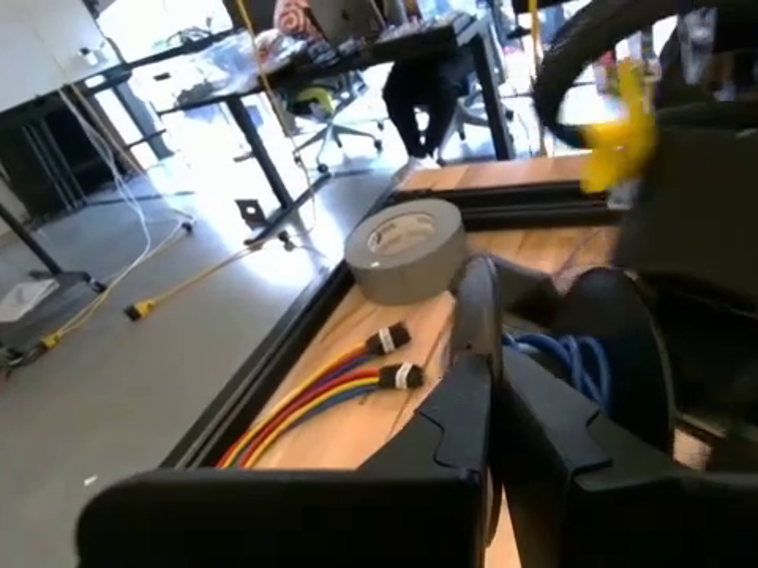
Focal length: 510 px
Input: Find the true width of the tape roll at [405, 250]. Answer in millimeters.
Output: 127 mm.
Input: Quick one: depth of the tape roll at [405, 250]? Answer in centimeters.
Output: 54.0 cm.
